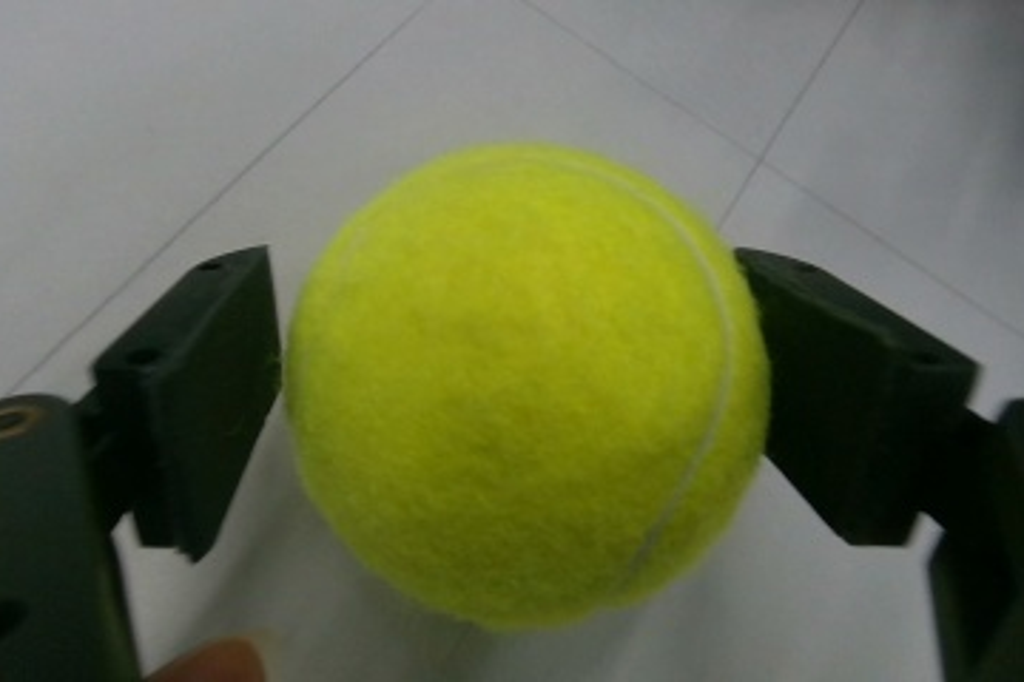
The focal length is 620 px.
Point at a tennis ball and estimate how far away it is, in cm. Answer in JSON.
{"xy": [527, 362], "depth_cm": 6.1}
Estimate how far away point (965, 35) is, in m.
0.189
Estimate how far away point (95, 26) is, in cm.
14.0
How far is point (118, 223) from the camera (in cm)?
12.5
